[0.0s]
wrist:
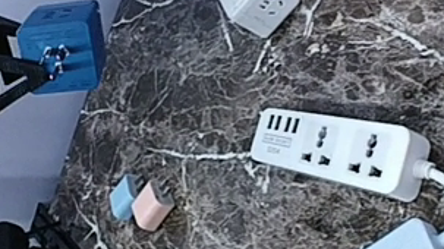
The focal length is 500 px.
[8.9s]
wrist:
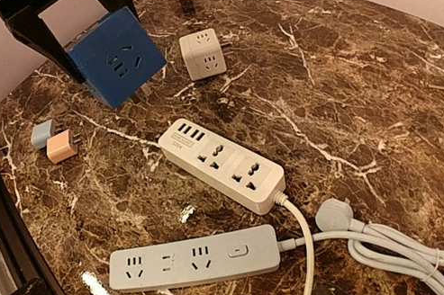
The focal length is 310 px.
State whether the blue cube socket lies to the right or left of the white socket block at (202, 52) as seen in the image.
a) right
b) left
b
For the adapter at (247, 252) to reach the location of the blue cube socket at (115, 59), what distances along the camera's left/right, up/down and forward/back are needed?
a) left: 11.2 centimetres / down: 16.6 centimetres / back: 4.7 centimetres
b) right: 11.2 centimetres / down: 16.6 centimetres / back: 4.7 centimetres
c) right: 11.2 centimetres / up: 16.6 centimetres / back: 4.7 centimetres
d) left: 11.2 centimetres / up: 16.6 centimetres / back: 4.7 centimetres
d
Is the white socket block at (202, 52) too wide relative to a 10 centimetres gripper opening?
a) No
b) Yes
a
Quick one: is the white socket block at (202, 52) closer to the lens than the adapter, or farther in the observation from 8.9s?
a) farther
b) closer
a
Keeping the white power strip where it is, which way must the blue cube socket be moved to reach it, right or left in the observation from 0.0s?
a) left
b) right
b
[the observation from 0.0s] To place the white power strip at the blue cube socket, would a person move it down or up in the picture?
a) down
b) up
b
